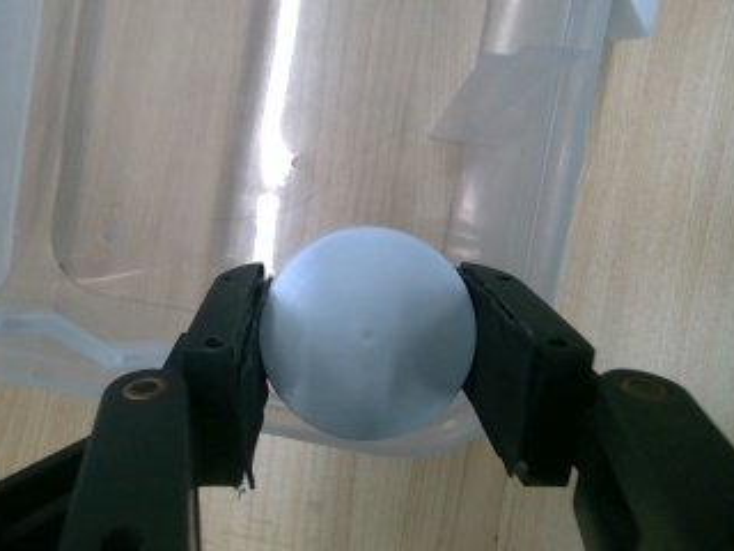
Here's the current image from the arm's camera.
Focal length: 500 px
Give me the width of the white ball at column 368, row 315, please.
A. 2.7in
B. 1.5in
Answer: B. 1.5in
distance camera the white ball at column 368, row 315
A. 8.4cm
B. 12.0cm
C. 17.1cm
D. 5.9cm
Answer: A. 8.4cm
